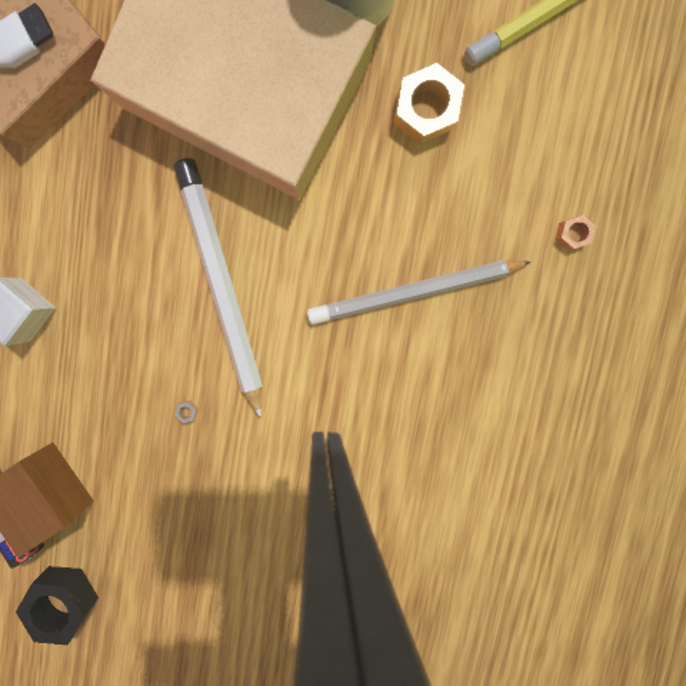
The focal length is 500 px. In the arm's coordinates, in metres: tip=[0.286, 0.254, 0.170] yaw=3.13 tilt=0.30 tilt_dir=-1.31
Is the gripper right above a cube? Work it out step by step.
Cube: at (12, 310)
Spot straight below the gripper: (326, 360)
Offset right in the picture ≈ -0.146 m
Offset up in the picture ≈ 0.023 m
Picture right, in the arm's axes = (cos(yaw), sin(yaw)) = (cos(3.13), sin(3.13)) = (-1.000, 0.012)
Picture up, in the arm's axes = (-sin(yaw), cos(yaw)) = (-0.012, -1.000)
Move = offset right × picture right + offset up × picture up = -0.146 × (-1.000, 0.012) + 0.023 × (-0.012, -1.000) = (0.146, -0.025) m
New position = tip + move = (0.286, 0.254) + (0.146, -0.025) = (0.432, 0.229) m
Length of the move = √(0.146² + (-0.025)²) = 0.148 m
Lined up (within 0.02 m)? 0.148 ≥ 0.02, so no
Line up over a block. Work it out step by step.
Block: at (33, 499)
Spot straight below the gripper: (326, 360)
Offset right in the picture ≈ -0.136 m
Offset up in the picture ≈ -0.065 m
Picture right, in the arm's axes = (cos(yaw), sin(yaw)) = (cos(3.13), sin(3.13)) = (-1.000, 0.012)
Picture up, in the arm's axes = (-sin(yaw), cos(yaw)) = (-0.012, -1.000)
Move = offset right × picture right + offset up × picture up = -0.136 × (-1.000, 0.012) + (-0.065) × (-0.012, -1.000) = (0.137, 0.063) m
New position = tip + move = (0.286, 0.254) + (0.137, 0.063) = (0.423, 0.317) m
Length of the move = √(0.137² + 0.063²) = 0.151 m
Lined up before the move (within 0.02 m)? 0.151 ≥ 0.02, so no
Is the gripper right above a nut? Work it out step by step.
Nut: at (180, 413)
Spot straight below the gripper: (326, 360)
Offset right in the picture ≈ -0.073 m
Offset up in the picture ≈ -0.028 m
Picture right, in the arm's axes = (cos(yaw), sin(yaw)) = (cos(3.13), sin(3.13)) = (-1.000, 0.012)
Picture up, in the arm's axes = (-sin(yaw), cos(yaw)) = (-0.012, -1.000)
Move = offset right × picture right + offset up × picture up = -0.073 × (-1.000, 0.012) + (-0.028) × (-0.012, -1.000) = (0.073, 0.027) m
New position = tip + move = (0.286, 0.254) + (0.073, 0.027) = (0.359, 0.281) m
Length of the move = √(0.073² + 0.027²) = 0.078 m
Lined up (within 0.02 m)? 0.078 ≥ 0.02, so no
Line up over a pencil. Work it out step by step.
Pencil: at (415, 290)
Spot straight below the gripper: (326, 360)
Offset right in the picture ≈ 0.040 m
Offset up in the picture ≈ 0.034 m
Picture right, in the arm's axes = (cos(yaw), sin(yaw)) = (cos(3.13), sin(3.13)) = (-1.000, 0.012)
Picture up, in the arm's axes = (-sin(yaw), cos(yaw)) = (-0.012, -1.000)
Move = offset right × picture right + offset up × picture up = 0.040 × (-1.000, 0.012) + 0.034 × (-0.012, -1.000) = (-0.040, -0.034) m
New position = tip + move = (0.286, 0.254) + (-0.040, -0.034) = (0.246, 0.220) m
Length of the move = √((-0.040)² + (-0.034)²) = 0.052 m
Lined up before the move (within 0.02 m)? 0.052 ≥ 0.02, so no
